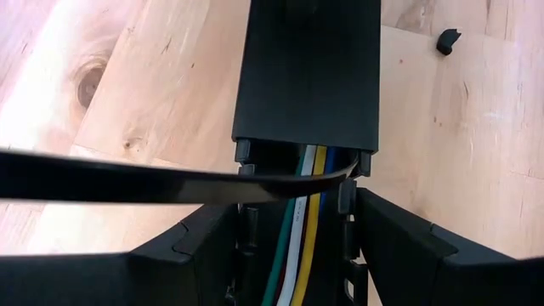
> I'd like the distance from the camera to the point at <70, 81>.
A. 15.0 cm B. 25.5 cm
A
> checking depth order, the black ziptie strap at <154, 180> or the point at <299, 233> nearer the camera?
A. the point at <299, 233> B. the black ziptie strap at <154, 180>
B
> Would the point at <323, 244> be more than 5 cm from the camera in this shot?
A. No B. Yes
B
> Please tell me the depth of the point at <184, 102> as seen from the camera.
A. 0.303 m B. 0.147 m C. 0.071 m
B
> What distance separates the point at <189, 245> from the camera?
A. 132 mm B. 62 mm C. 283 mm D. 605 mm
B
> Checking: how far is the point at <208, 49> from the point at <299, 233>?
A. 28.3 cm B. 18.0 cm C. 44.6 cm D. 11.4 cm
D
